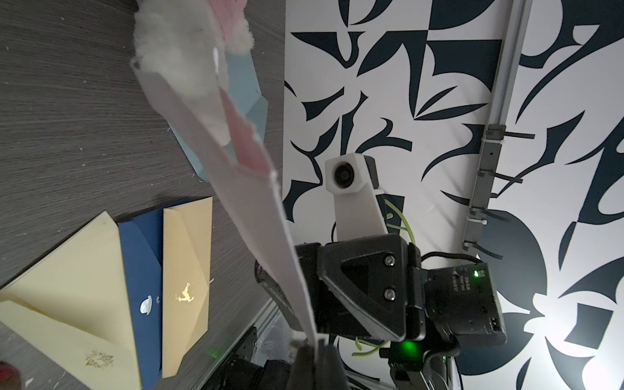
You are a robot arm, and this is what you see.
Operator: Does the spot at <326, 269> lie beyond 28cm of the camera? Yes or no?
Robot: no
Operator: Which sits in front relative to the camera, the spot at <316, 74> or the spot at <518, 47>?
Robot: the spot at <518, 47>
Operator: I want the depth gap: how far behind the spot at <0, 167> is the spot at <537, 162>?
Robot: 35.3cm
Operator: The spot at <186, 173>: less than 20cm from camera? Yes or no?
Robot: no
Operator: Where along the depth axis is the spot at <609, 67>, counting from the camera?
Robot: 50.3cm
